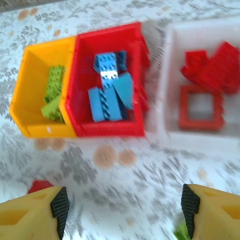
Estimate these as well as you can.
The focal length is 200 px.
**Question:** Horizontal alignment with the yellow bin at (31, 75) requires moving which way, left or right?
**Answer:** left

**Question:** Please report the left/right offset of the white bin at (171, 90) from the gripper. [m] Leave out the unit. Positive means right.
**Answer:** +0.073

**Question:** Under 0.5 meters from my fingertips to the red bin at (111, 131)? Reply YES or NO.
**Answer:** YES.

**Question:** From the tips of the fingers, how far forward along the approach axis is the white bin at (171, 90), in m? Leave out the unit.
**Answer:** 0.210

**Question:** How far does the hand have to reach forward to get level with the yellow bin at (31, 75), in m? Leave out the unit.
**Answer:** 0.324

